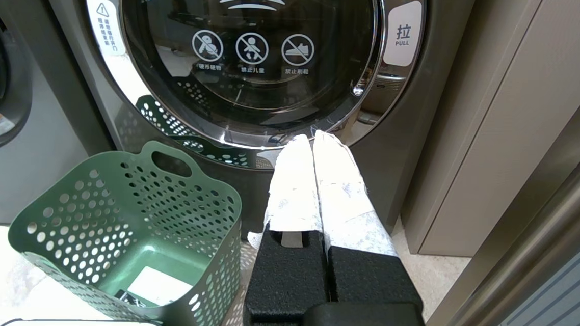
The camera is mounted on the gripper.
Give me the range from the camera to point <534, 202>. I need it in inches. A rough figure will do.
About 11in.
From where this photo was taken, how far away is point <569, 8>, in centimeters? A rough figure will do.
About 45cm.
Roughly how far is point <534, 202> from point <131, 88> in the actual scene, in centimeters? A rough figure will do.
About 61cm.
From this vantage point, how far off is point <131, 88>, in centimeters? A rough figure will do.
About 60cm.
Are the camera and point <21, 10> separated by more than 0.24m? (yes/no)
Yes.
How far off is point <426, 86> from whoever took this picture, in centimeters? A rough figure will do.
About 58cm.
